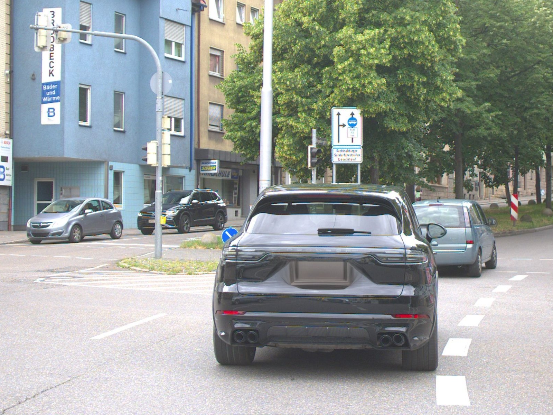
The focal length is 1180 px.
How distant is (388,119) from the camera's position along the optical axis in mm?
35184

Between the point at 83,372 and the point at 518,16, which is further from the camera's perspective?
the point at 518,16

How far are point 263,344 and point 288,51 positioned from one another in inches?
1098

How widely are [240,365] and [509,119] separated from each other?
33385 millimetres

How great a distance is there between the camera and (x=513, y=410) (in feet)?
28.5

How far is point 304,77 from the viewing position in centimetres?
3487

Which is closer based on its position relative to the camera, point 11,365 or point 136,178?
point 11,365

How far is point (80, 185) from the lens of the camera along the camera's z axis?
160 feet

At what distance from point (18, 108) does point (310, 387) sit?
38.2m

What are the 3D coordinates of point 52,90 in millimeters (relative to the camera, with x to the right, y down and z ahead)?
(-8745, -4534, 46213)

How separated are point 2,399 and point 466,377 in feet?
13.3

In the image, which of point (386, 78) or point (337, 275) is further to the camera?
point (386, 78)

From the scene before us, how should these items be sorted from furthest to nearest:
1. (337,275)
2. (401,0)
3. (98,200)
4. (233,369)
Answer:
(98,200) > (401,0) > (233,369) > (337,275)

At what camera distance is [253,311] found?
9.56m

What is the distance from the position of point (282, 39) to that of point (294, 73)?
269 centimetres

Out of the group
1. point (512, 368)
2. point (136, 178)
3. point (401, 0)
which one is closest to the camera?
point (512, 368)

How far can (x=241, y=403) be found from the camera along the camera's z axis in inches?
353

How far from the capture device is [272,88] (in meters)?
37.7

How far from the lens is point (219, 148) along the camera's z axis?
56009mm

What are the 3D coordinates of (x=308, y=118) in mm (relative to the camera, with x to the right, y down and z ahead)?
(960, -2627, 35078)

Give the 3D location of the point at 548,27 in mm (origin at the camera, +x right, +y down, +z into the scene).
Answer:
(9137, -6013, 39640)

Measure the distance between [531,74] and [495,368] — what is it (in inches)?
1285

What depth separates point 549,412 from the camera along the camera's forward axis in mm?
8619
